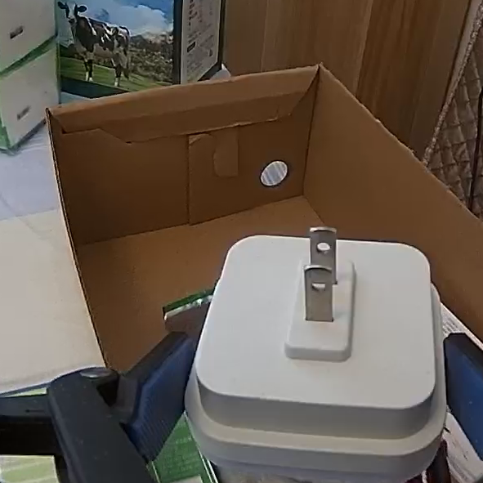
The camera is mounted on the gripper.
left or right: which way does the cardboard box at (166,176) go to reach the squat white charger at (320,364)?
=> right
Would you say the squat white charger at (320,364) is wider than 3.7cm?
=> yep
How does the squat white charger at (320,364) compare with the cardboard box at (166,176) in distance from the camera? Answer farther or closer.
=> closer
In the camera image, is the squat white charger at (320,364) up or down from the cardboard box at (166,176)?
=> down
